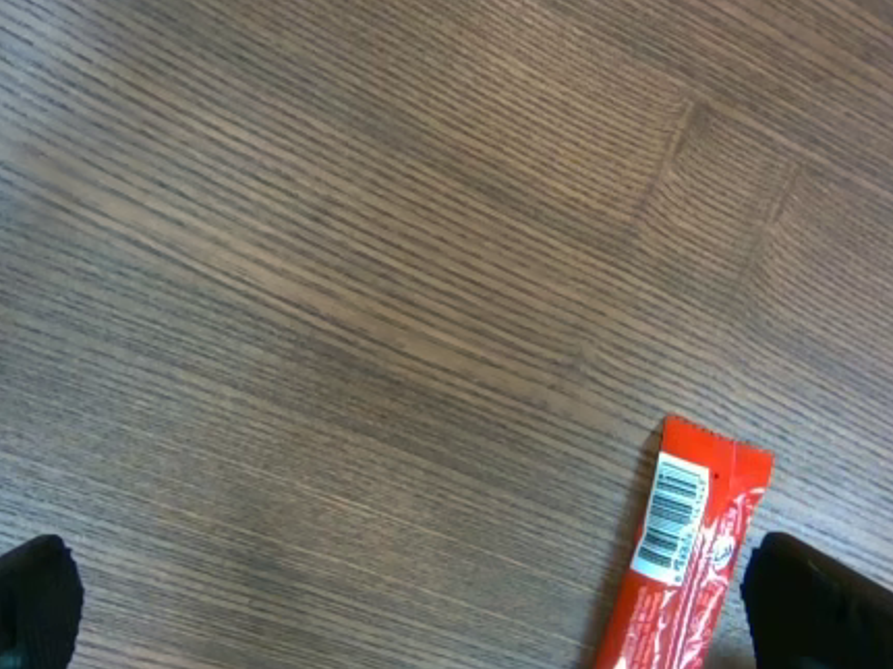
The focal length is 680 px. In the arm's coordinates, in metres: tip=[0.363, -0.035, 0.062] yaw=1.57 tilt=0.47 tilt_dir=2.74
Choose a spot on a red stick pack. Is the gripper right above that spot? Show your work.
Red stick pack: pixel (711, 475)
Going straight down, the gripper lands at: (354, 462)
Gap right in the picture ≈ 0.097 m
Gap up in the picture ≈ -0.006 m
Picture right, in the arm's axes = (cos(yaw), sin(yaw)) = (cos(1.57), sin(1.57)) = (0.001, 1.000)
Picture up, in the arm's axes = (-sin(yaw), cos(yaw)) = (-1.000, 0.001)
Move = gap right × picture right + gap up × picture up = 0.097 × (0.001, 1.000) + (-0.006) × (-1.000, 0.001) = (0.006, 0.097) m
Goal = tip + move = (0.363, -0.035) + (0.006, 0.097) = (0.369, 0.062) m
Length of the move = √(0.006² + 0.097²) = 0.097 m
Lined up (within 0.02 m)? 0.097 ≥ 0.02, so no
